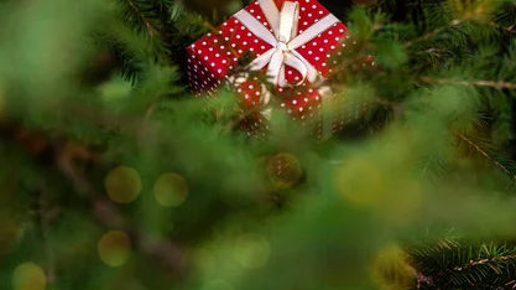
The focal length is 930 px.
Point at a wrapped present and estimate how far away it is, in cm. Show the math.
Location: (272, 53)
Edges: (189, 77), (347, 32)
Span in the image = √((347 - 189)² + (77 - 32)²) = 164 px
Real span ≈ 11.7 cm
Depth = focal length × real span / span in the image = 930 × 11.7 / 164 = 66.3 cm
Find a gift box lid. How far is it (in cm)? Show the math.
Location: (254, 46)
Edges: (187, 51), (340, 21)
Span in the image = √((340 - 187)² + (51 - 21)²) = 156 px
Real span ≈ 11.3 cm
Depth = focal length × real span / span in the image = 930 × 11.3 / 156 = 67.4 cm
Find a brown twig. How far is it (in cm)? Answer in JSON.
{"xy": [495, 162], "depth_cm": 61.2}
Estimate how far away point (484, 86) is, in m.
0.541
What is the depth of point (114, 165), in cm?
47.0
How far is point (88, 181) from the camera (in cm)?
46.5
